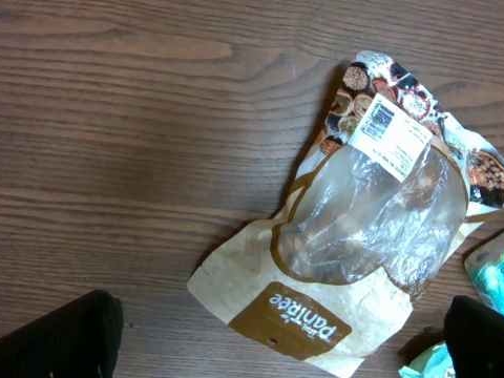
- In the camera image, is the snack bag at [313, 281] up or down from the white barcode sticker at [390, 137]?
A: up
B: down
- B
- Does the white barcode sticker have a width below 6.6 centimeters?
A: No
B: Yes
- B
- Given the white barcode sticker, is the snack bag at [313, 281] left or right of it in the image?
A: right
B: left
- B
